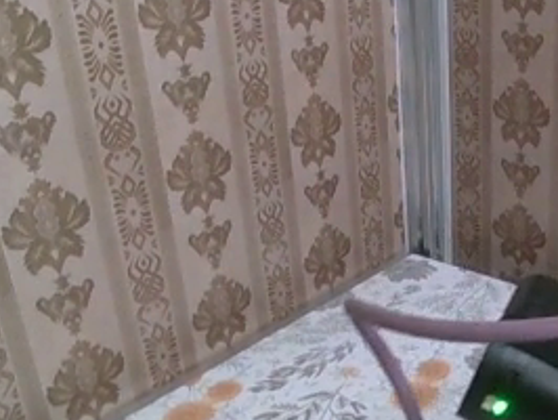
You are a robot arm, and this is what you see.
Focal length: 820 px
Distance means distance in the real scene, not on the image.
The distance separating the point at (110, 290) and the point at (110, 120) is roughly 13.9cm.
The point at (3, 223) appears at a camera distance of 62.7cm.
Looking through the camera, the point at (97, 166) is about 66.9cm away.
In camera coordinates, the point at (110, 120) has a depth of 66.8cm.
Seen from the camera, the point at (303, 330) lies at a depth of 77.5cm.
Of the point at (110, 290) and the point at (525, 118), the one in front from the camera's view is the point at (110, 290).
